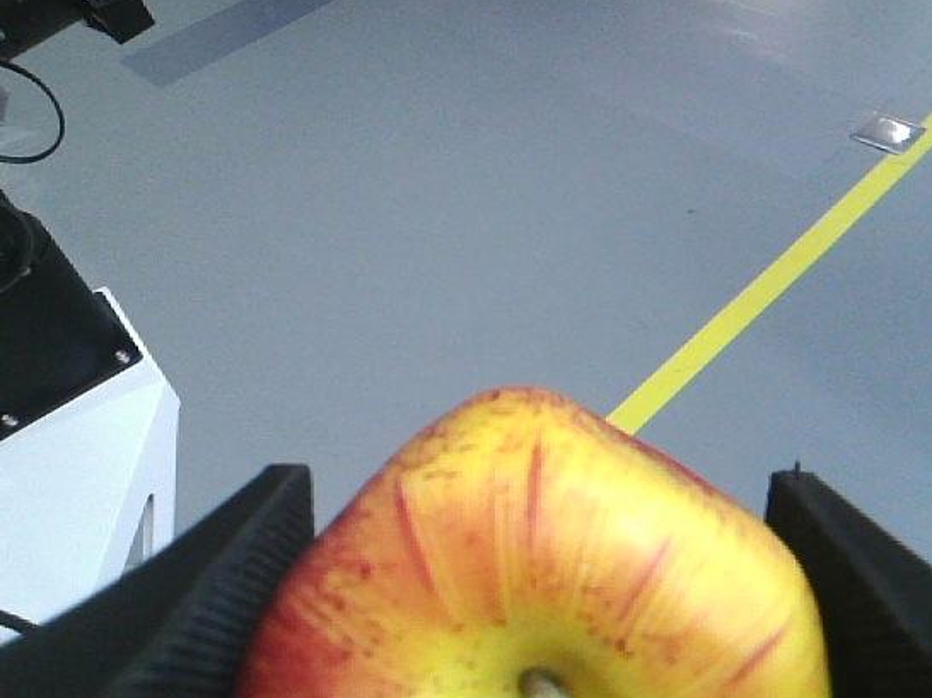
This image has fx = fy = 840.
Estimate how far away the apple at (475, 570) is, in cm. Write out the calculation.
True size: about 5.8 cm
Edges: (291, 570), (799, 570)
Size in the image = 799 - 291 = 508 px
Depth = focal length * true size / size in the image = 840 * 5.8 / 508 = 9.6 cm
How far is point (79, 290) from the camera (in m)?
0.529
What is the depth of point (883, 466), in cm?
128.7
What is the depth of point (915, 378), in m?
1.392
